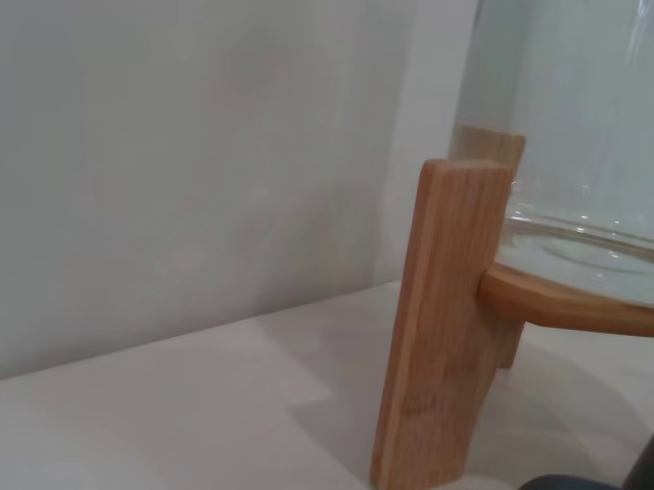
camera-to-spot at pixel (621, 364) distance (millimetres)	412
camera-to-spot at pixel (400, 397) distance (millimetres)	242
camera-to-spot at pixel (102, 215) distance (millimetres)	323
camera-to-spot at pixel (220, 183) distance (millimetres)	365
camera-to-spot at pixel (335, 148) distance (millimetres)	419
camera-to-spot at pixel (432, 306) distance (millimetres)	232
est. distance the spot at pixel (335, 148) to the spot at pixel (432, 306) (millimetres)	209
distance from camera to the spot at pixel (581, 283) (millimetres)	235
